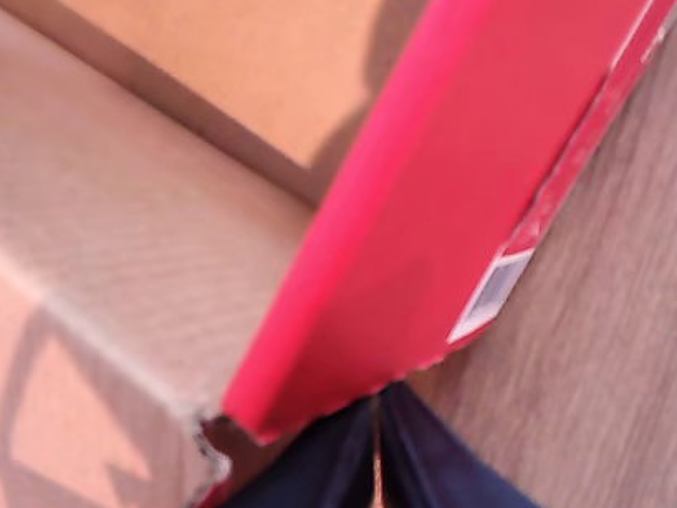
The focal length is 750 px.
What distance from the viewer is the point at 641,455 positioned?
0.598ft

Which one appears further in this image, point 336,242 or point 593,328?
point 593,328

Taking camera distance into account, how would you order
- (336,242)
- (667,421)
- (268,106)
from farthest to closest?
(268,106) → (667,421) → (336,242)

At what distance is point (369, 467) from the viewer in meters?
0.11

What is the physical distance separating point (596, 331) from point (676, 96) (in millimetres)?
60

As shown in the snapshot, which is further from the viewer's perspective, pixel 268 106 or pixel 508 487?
pixel 268 106

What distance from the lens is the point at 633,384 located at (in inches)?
7.19

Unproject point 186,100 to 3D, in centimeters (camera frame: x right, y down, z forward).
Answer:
(-4.7, -4.8, 23.2)

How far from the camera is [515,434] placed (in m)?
0.20

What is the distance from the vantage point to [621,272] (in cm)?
18.3

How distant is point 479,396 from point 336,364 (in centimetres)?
10.5

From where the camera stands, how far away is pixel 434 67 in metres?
0.09

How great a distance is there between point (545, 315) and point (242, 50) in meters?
0.12

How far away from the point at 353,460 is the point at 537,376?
4.09 inches

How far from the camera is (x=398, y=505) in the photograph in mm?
104

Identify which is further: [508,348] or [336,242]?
[508,348]

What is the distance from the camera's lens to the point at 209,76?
0.746 feet

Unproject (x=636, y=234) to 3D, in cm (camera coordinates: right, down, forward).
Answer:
(7.3, -0.5, 18.1)

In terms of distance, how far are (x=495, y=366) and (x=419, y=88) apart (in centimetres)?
12.5

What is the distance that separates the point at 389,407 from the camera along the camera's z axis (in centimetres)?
11.5

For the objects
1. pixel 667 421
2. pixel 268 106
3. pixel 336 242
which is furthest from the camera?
pixel 268 106

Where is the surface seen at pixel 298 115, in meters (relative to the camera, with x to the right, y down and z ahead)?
(-0.011, -0.040, 0.215)
